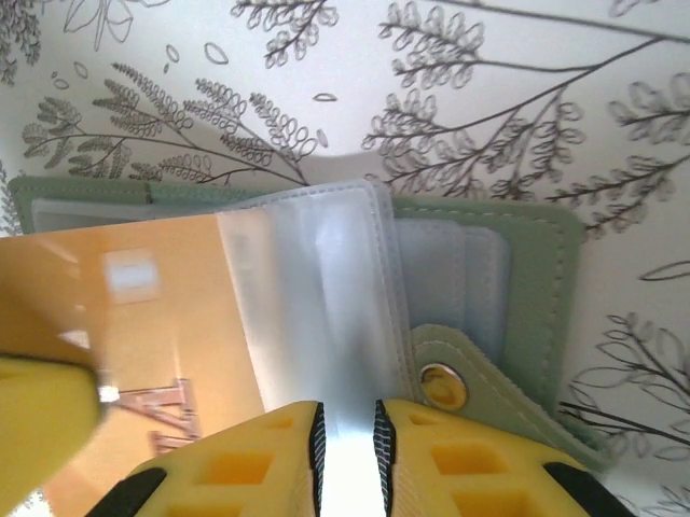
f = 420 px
Out of the surface at (164, 26) and the surface at (216, 457), which one is the farther away?
Answer: The surface at (164, 26).
Quick one: depth of the surface at (670, 138)?
Answer: 0.063 metres.
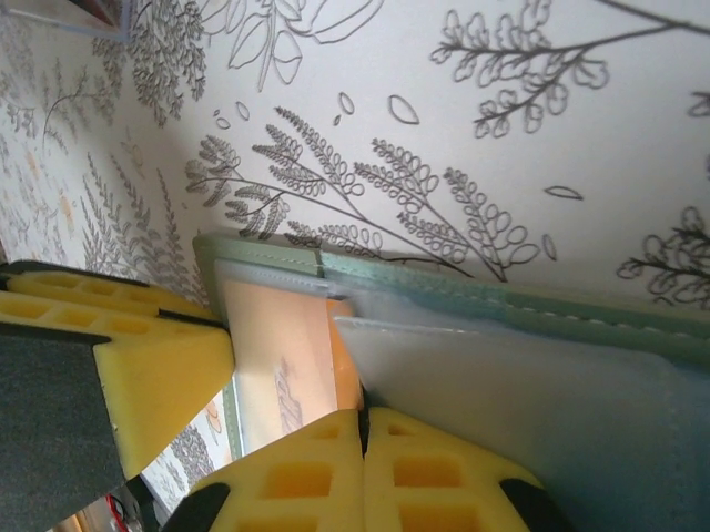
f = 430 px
Out of the surface at (658, 43) and the surface at (422, 319), which one is the farther away?
Answer: The surface at (422, 319).
Quick one: depth of the surface at (239, 433)?
Answer: 0.153 metres.
